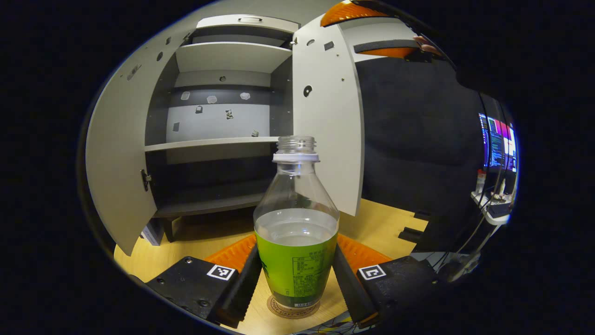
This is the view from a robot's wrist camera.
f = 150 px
Work out how far the point at column 379, row 211 is from the camera's viewpoint. Report lengths in centimetres.

53.4 centimeters

Compute the depth of the point at column 296, row 156 in camera coordinates. Report lengths in centimetres.

9.5 centimeters

Estimate the camera's range to the point at column 321, row 210. Report lengths in centimetres.

9.4 centimeters

Is the gap between the camera and the point at column 248, row 267 smaller than 3 centimeters?

No

Estimate the distance between the camera and the point at column 357, row 197. Report lengths in centimetres.

28.1 centimeters

Say the depth of the point at column 341, row 136. Report lengths in centimetres.

30.1 centimeters

How far apart, point to point, are the point at column 248, row 267 and the point at column 357, row 197 in centimetres?

25.7 centimeters

depth from camera for the point at column 380, row 115
Report lengths in centimetres.

91.9 centimeters

